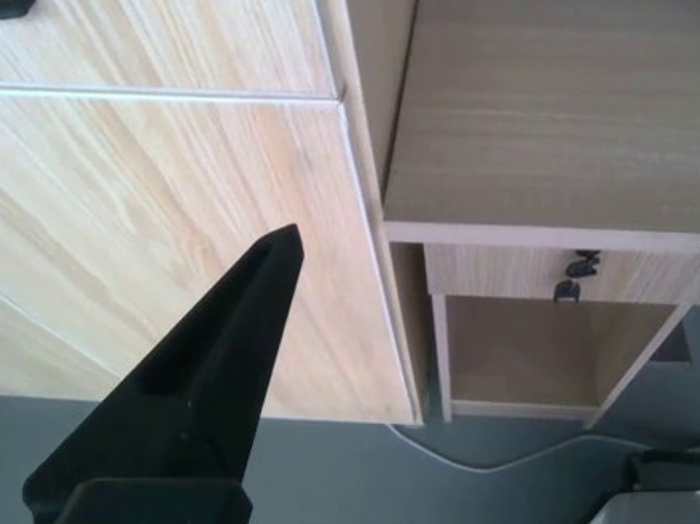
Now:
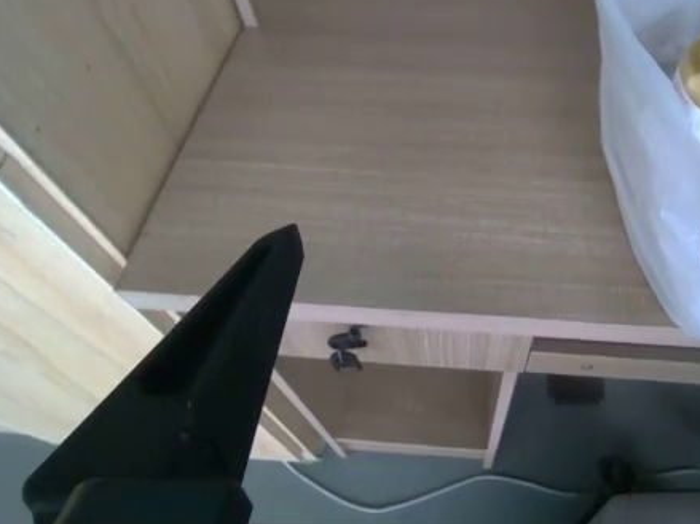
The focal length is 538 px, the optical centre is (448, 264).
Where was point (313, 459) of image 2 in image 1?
[420, 422]
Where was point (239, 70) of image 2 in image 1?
[430, 29]
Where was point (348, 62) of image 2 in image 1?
[529, 21]
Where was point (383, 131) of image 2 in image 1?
[584, 80]
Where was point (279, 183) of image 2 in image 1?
[504, 127]
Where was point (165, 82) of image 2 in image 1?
[395, 33]
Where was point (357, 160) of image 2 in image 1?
[569, 106]
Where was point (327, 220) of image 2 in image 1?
[561, 158]
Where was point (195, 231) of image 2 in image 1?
[441, 170]
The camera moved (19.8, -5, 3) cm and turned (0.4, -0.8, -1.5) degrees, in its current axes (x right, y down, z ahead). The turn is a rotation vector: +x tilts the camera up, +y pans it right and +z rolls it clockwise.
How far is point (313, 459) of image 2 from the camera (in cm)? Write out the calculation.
In image 1: (420, 422)
Lens distortion: small
Without the rotation = (420, 422) rotated by (-0.4, 0.8, 1.5) degrees = (423, 425)
Shift in x = 423 − 313 = 110 px
Pixels from centre = 423 − 448 = -25 px
Depth = (focal length × move right − pixels from centre × move ahead) / shift = (538 × 19.8 − (-25) × 3) / 110 = (10652.4 − (-75)) / 110 = 10727.4 / 110 = 97.5 cm
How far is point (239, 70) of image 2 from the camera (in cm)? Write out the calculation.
In image 1: (430, 29)
Lens distortion: small
Without the rotation = (430, 29) rotated by (-0.4, 0.8, 1.5) degrees = (444, 33)
Shift in x = 444 − 239 = 205 px
Pixels from centre = 444 − 448 = -4 px
Depth = (focal length × move right − pixels from centre × move ahead) / shift = (538 × 19.8 − (-4) × 3) / 205 = (10652.4 − (-12)) / 205 = 10664.4 / 205 = 52.0 cm
